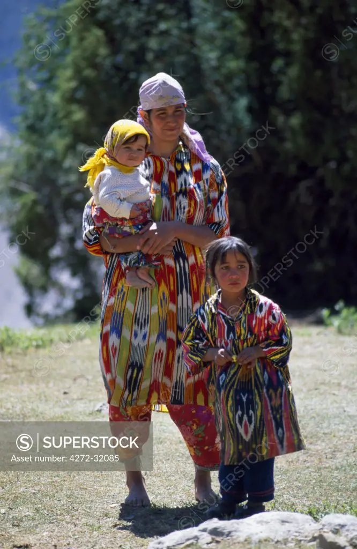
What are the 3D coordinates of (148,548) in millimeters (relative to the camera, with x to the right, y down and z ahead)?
(-110, 1018, 5898)

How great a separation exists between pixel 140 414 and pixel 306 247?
16750 millimetres

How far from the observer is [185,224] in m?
7.65

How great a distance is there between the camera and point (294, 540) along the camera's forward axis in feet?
18.2

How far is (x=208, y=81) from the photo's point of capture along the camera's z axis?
24094 mm

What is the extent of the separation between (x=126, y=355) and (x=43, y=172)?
2396 centimetres

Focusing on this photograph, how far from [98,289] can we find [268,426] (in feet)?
80.6

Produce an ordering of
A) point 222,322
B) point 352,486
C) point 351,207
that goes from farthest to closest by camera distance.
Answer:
point 351,207 > point 352,486 > point 222,322

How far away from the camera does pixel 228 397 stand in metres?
6.67

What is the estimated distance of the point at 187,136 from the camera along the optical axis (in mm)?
7895

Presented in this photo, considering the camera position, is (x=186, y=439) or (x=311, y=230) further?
(x=311, y=230)

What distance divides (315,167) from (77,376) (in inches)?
397

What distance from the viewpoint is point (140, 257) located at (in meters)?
7.48

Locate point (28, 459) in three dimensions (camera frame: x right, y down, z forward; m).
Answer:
(-0.89, 1.10, 9.46)

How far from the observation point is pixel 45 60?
3297 cm

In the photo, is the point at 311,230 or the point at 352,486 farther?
the point at 311,230

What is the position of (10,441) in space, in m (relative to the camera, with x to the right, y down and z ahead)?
(-1.08, 1.07, 10.20)

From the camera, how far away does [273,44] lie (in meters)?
23.8

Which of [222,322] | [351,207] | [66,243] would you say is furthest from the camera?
[66,243]

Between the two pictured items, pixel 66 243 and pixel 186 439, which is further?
pixel 66 243

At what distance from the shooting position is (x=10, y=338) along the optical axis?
17.3 meters

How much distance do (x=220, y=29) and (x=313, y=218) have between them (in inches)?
129

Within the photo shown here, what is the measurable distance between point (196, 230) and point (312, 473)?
1870mm
